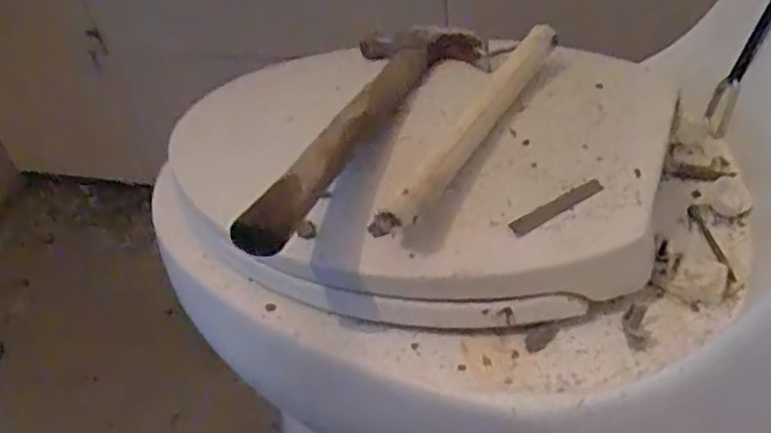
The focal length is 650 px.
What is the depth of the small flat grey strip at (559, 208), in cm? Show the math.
Edges: (512, 231), (599, 182)
Real size parallel to the image plane: about 6.5 cm
Apparent size = sqrt((599 - 512)^2 + (231 - 182)^2) = 100 px
Depth = focal length * real size / apparent size = 650 * 6.5 / 100 = 42.2 cm
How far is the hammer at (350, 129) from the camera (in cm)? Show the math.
Edges: (230, 239), (471, 31)
Real size parallel to the image plane: about 23.2 cm
Apparent size = sqrt((471 - 230)^2 + (239 - 31)^2) = 318 px
Depth = focal length * real size / apparent size = 650 * 23.2 / 318 = 47.4 cm
